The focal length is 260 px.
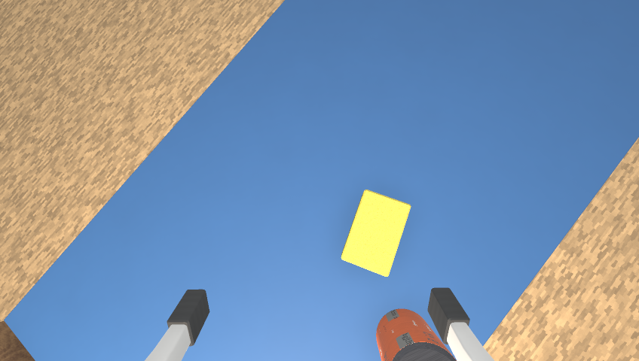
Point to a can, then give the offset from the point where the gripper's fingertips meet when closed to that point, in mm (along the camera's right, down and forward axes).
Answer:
(408, 338), offset (94, 120, 171)

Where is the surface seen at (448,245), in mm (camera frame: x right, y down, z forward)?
(184, 93, 371)

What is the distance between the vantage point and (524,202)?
0.369 m

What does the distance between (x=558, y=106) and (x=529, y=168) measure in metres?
0.107

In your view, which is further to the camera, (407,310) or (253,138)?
(253,138)

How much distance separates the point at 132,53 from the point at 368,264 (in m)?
1.558

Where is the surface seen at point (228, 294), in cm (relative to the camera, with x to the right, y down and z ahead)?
(-13.7, 17.2, 39.1)

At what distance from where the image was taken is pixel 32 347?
0.409m

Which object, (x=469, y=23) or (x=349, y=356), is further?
(x=469, y=23)

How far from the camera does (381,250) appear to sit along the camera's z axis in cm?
34.4

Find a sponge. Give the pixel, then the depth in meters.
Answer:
[376,232], 0.348 meters

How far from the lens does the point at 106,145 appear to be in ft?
4.010

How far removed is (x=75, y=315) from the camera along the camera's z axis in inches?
16.12

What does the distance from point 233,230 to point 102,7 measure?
1.686 meters

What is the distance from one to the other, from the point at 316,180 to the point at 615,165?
0.424 m

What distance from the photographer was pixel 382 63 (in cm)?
42.3

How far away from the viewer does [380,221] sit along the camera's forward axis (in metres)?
0.350

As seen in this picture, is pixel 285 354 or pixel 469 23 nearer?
pixel 285 354

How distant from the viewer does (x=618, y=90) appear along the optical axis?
38.0cm
